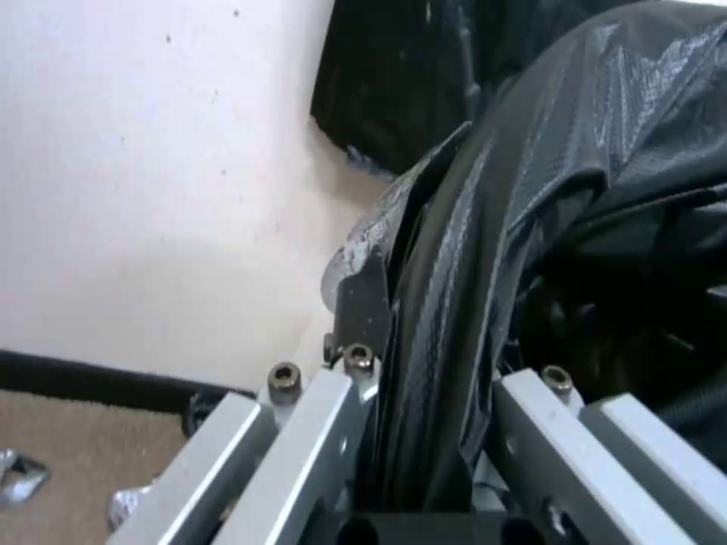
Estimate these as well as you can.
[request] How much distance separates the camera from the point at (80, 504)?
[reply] approx. 46.9 centimetres
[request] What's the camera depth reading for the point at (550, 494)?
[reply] approx. 7.8 centimetres
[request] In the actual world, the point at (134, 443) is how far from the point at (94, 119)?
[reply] approx. 34.8 centimetres
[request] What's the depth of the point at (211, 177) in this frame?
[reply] approx. 45.1 centimetres
